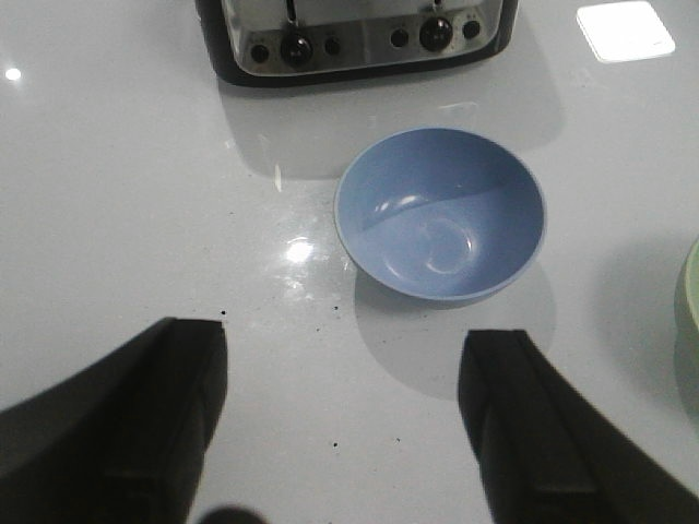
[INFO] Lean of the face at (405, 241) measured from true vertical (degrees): 86
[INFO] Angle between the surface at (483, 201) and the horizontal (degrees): 51
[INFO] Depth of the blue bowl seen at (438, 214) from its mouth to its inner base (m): 0.054
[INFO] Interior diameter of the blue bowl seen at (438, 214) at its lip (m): 0.128
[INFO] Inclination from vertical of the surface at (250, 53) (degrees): 16
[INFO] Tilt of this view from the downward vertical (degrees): 29
